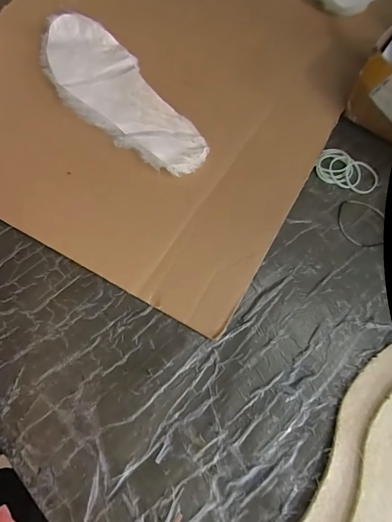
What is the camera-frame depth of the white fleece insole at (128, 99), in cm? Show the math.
Edge pixels: (48, 18), (201, 164)
Actual span parallel to the image plane ≈ 26.4 cm
Span in pixels = √((201 − 48)² + (164 − 18)²) = 211 px
Focal length ≈ 330 px
Depth = focal length × actual span ÷ span in pixels = 330 × 26.4 ÷ 211 = 41.3 cm
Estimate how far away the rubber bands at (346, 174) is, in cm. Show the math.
Edge pixels: (316, 161), (378, 182)
Actual span parallel to the image plane ≈ 8.0 cm
Span in pixels = √((378 − 316)² + (182 − 161)²) = 65 px
Depth = focal length × actual span ÷ span in pixels = 330 × 8.0 ÷ 65 = 40.6 cm
